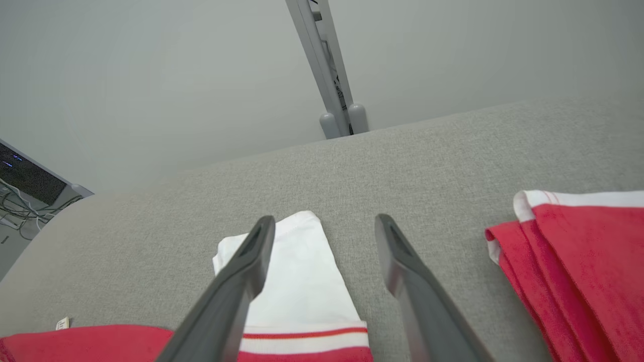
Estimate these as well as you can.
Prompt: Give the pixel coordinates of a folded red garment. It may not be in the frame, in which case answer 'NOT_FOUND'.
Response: (578, 251)

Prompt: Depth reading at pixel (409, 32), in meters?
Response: About 0.444 metres from the camera.

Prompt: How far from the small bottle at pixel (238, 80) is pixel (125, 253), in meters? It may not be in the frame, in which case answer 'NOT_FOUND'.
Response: NOT_FOUND

